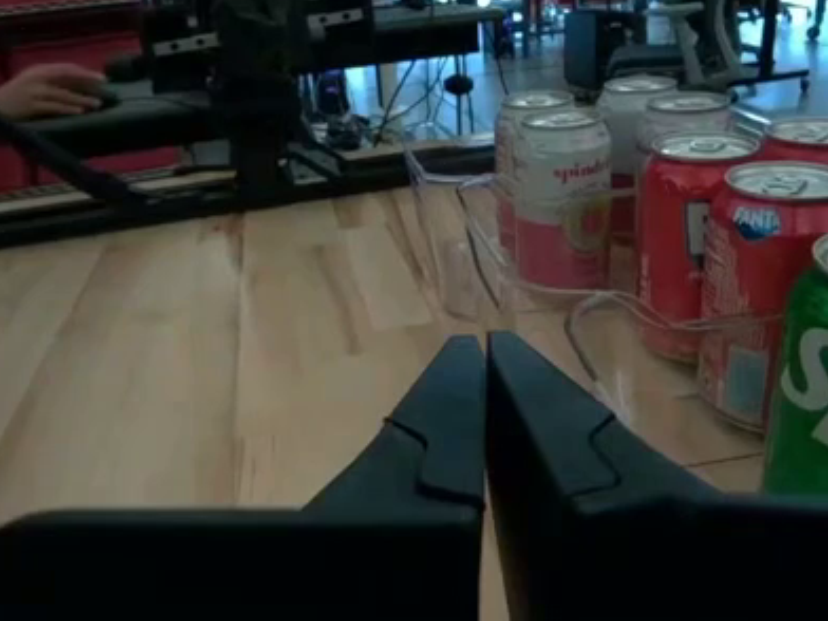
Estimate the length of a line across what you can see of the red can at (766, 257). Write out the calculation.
Actual size ≈ 12.6 cm
Edge pixels: (700, 391), (813, 164)
Size in the image = √((813 - 700)² + (391 - 164)²) = 254 px
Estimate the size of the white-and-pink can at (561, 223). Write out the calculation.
Actual size ≈ 12.0 cm
Edge pixels: (561, 110), (561, 288)
Size in the image = 288 - 110 = 178 px
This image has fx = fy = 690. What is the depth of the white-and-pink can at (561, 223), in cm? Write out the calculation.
Depth = focal length × actual size / size in the image = 690 × 12.0 / 178 = 46.5 cm
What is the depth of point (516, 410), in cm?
7.8
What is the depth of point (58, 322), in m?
0.542
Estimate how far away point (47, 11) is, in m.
2.363
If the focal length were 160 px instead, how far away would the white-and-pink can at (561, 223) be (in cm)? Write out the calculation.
Depth = focal length × actual size / size in the image = 160 × 12.0 / 178 = 10.8 cm
